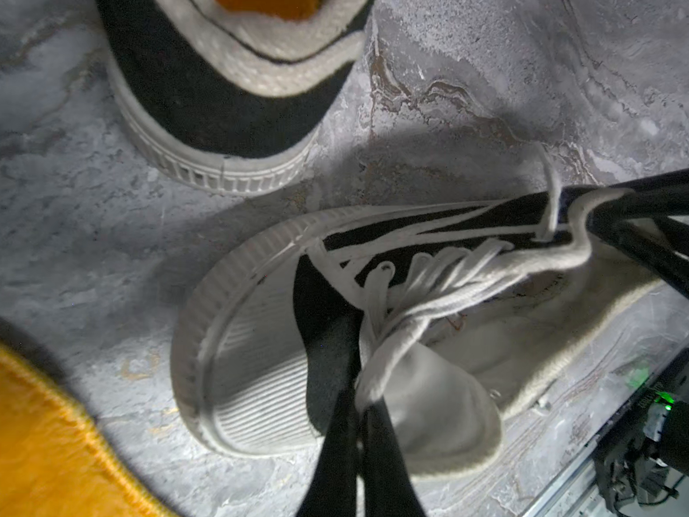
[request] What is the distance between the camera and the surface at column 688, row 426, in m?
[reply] 0.271 m
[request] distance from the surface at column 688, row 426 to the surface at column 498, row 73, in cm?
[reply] 35.8 cm
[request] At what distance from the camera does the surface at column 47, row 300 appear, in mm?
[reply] 124 mm
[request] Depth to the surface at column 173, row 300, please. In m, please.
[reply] 0.139 m
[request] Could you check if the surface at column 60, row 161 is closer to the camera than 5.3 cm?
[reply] No
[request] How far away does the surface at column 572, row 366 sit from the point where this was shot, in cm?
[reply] 24.9 cm
